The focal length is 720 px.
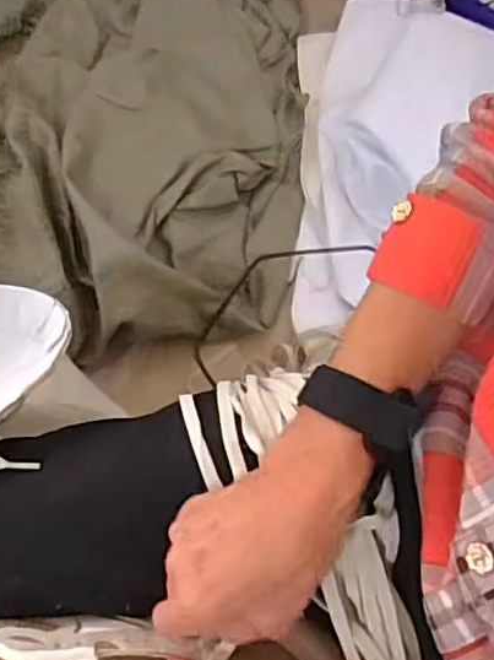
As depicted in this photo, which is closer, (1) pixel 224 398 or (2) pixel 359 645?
(2) pixel 359 645

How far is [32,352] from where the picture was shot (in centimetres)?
48.0

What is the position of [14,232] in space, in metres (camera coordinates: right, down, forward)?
(-0.259, -0.109, 0.789)

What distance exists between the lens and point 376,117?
898 mm

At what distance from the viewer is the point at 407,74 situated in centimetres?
91.5

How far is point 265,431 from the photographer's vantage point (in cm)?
42.2

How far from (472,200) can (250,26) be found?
789 mm

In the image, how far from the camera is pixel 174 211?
862mm

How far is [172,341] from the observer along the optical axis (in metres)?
0.824

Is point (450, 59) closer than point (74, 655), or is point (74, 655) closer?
point (74, 655)

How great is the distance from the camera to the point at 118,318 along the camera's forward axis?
767 millimetres

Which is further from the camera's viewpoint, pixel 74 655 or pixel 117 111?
pixel 117 111

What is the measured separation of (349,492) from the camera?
0.342m

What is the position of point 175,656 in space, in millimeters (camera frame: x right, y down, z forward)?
(-38, 175, 386)

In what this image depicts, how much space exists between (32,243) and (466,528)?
2.005 feet

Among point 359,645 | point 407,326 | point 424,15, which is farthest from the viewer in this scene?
point 424,15

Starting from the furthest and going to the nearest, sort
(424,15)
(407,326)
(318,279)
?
(424,15) > (318,279) > (407,326)

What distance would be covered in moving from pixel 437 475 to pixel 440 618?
0.220 ft

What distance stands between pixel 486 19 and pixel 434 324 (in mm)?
803

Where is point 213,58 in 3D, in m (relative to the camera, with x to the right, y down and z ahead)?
(-0.047, -0.382, 1.000)

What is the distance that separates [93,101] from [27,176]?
5.80 inches

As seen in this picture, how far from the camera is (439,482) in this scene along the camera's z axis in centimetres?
35.9

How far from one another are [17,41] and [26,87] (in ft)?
0.346
